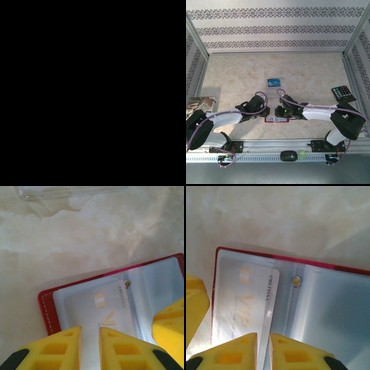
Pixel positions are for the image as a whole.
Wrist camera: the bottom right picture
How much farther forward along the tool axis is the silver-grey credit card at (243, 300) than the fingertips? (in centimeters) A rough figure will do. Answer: 5 centimeters.
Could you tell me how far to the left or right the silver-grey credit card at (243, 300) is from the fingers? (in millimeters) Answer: Close to 18 millimeters left.
